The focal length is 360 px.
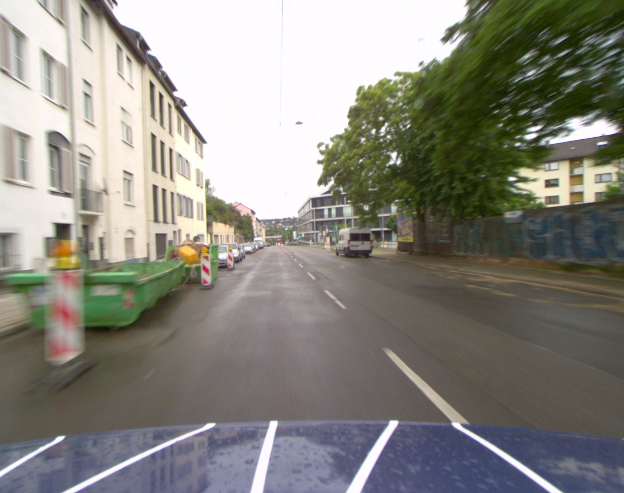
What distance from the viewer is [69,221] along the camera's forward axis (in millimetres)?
12748

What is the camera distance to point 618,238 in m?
11.8

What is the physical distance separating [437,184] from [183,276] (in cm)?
1543

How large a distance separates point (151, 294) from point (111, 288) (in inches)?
59.2

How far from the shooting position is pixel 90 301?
553cm

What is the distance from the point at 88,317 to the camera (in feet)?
18.6

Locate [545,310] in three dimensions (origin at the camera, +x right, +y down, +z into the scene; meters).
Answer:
(5.20, 1.43, 8.71)

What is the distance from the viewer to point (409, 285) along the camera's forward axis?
13.4 m

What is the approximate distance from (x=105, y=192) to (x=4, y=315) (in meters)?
8.65

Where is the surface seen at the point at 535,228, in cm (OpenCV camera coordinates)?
(885, -75, 1540)

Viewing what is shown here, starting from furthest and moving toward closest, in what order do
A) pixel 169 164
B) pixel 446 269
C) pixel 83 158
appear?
pixel 169 164, pixel 446 269, pixel 83 158

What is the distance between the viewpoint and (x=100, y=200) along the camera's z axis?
595 inches

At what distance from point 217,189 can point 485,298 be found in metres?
65.3

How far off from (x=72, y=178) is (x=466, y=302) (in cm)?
1441

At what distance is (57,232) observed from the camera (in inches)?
491

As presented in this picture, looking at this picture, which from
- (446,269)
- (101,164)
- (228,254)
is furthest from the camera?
(228,254)

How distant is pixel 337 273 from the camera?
60.0 feet

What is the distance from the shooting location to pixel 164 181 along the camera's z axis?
2333 cm

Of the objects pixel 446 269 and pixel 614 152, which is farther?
pixel 446 269

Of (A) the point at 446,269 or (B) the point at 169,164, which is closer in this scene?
(A) the point at 446,269

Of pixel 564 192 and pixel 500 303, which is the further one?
pixel 564 192

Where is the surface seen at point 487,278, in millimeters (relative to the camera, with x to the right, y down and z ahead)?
(6553, 1195, 14404)

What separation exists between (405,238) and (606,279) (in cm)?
1757
